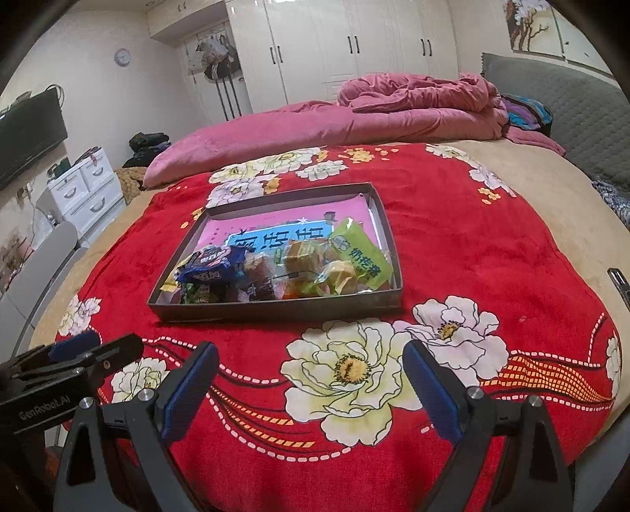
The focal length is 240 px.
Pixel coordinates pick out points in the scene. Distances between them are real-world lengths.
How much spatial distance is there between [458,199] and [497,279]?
17.7cm

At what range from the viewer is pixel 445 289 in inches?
8.83

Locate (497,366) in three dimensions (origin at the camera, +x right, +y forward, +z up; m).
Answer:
(0.160, 0.154, -0.078)

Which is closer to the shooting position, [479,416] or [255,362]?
[479,416]

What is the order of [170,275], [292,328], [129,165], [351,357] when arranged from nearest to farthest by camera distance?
[351,357], [292,328], [170,275], [129,165]

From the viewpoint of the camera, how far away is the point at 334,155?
0.513 meters

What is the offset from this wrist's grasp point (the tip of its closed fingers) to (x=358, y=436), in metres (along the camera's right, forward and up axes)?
(0.033, 0.020, -0.082)

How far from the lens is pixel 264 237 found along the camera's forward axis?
35.5 centimetres

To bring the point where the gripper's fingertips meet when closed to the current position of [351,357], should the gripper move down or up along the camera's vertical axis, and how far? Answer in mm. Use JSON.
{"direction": "down", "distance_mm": 34}

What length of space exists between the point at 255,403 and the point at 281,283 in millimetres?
124

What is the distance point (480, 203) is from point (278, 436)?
419 mm

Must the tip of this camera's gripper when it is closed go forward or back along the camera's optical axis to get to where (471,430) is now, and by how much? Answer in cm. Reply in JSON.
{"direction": "back", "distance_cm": 7.9}

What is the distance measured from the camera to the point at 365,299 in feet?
0.720

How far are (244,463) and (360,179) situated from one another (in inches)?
17.41

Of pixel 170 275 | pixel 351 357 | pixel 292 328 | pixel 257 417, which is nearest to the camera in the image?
pixel 257 417

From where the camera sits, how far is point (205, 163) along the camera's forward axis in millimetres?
653

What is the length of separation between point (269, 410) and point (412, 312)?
160 millimetres

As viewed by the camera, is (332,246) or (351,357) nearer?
(351,357)

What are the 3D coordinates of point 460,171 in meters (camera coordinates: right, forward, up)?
(0.302, 0.391, 0.212)

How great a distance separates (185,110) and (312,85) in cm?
171.2

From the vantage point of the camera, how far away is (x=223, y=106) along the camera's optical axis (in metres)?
2.572

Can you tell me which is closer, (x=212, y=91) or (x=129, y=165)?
(x=129, y=165)

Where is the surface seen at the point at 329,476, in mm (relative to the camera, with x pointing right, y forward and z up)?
(13, 130, -145)

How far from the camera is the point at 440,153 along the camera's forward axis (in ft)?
1.479

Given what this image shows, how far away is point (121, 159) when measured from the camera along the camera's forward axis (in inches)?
58.34

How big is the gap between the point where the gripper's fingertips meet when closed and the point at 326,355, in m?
0.089

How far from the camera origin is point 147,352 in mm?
236
